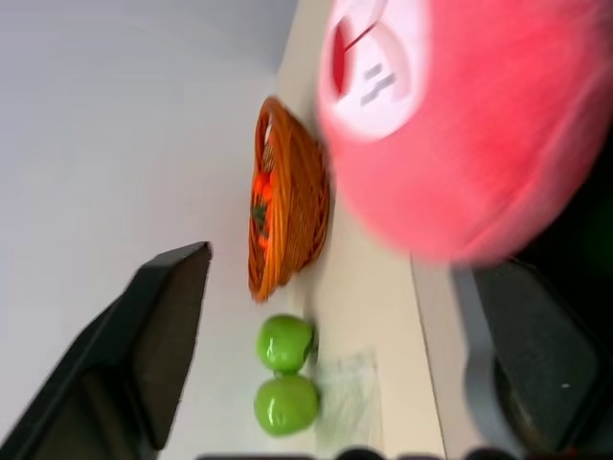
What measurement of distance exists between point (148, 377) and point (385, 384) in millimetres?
261

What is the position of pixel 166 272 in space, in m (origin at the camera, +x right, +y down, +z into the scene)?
(-0.028, 0.008, 0.075)

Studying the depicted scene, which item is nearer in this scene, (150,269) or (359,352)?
(150,269)

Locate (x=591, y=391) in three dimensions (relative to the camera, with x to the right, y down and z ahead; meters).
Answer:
(0.048, 0.027, 0.062)

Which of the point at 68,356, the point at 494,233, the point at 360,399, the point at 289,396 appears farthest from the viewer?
the point at 289,396

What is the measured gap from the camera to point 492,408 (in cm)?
9.5

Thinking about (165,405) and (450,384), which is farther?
(450,384)

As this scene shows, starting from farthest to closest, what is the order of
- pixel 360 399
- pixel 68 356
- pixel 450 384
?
pixel 360 399, pixel 450 384, pixel 68 356

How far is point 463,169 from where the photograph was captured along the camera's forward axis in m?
0.082

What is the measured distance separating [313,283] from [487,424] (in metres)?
0.394

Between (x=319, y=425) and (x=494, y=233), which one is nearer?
(x=494, y=233)

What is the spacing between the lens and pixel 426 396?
242 millimetres

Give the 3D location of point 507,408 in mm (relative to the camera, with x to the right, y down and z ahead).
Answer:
(49, 43, 91)

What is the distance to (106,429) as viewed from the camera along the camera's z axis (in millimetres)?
60

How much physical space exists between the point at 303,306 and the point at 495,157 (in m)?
0.462

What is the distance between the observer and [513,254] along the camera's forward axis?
0.085 metres

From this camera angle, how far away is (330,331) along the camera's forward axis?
0.420m

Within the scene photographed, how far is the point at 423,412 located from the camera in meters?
0.243

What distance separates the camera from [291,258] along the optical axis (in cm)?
42.1

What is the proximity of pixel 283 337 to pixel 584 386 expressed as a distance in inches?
15.50

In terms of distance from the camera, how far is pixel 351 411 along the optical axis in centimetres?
34.5

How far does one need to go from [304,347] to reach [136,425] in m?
0.385

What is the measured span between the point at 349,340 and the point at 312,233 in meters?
0.125
